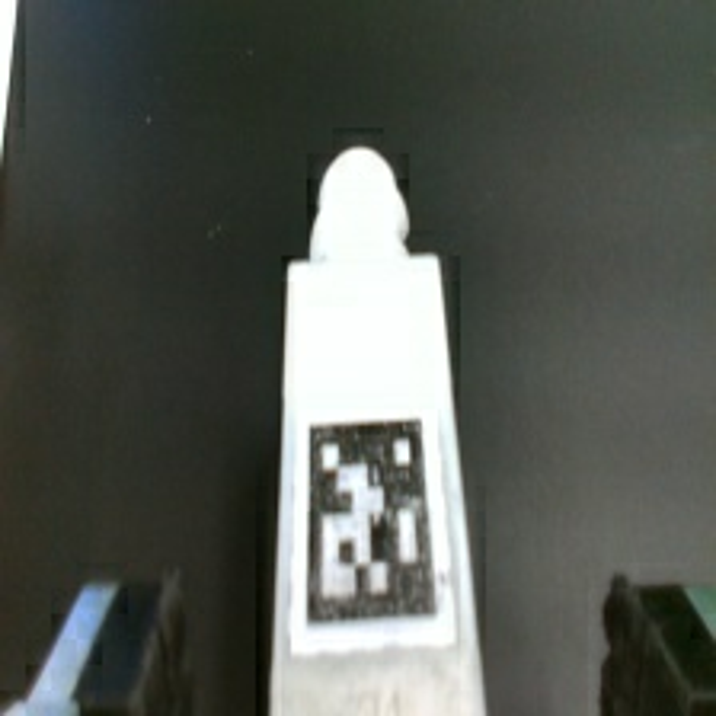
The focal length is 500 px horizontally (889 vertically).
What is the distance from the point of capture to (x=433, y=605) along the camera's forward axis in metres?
0.08

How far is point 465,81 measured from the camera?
0.17 metres

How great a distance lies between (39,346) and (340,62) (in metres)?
0.10

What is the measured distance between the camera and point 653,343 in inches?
5.24

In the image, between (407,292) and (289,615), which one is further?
(407,292)

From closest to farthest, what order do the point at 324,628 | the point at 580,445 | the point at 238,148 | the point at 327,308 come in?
the point at 324,628
the point at 327,308
the point at 580,445
the point at 238,148

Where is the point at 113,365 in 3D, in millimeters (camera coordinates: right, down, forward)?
(-64, 2, 131)

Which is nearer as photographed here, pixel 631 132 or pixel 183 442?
pixel 183 442

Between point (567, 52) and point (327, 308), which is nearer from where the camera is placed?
point (327, 308)

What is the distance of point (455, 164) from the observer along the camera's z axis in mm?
158

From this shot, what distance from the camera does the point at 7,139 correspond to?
161 millimetres

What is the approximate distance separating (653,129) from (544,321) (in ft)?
0.21

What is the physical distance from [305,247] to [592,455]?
8.2 centimetres

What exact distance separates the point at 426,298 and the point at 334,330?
0.73 inches

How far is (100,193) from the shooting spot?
0.15m

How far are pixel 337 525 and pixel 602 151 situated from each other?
0.12 meters

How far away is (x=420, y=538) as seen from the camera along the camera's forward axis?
8.0 cm

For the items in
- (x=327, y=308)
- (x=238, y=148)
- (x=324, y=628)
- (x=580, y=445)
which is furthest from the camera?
(x=238, y=148)

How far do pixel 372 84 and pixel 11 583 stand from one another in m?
0.13

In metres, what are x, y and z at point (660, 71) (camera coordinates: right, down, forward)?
(0.102, -0.054, 0.175)

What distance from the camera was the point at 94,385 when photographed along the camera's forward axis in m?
0.13

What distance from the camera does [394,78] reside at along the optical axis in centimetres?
17.3

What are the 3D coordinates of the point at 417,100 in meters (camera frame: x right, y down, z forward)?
(0.018, -0.047, 0.169)
